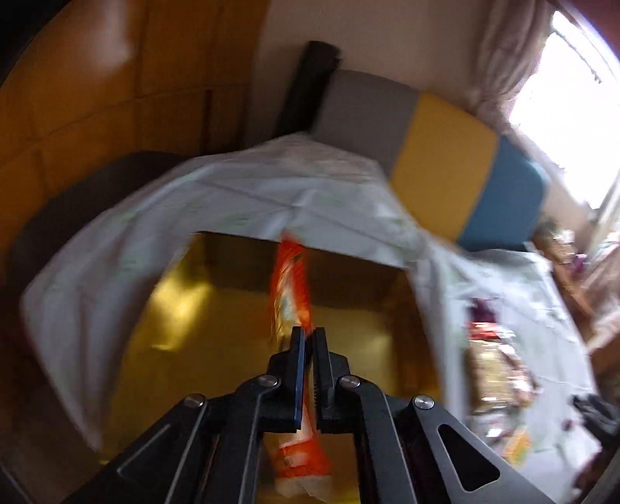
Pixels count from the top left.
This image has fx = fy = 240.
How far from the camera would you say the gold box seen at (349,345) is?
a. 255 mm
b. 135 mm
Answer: a
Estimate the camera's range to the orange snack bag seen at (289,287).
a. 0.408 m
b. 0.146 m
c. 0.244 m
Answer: b
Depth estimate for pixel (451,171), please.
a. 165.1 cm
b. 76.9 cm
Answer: b
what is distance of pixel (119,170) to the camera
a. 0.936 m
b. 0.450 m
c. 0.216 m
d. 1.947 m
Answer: b
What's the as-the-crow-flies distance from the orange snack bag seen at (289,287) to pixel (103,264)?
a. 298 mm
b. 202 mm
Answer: a
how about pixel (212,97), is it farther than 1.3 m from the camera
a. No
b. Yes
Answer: a
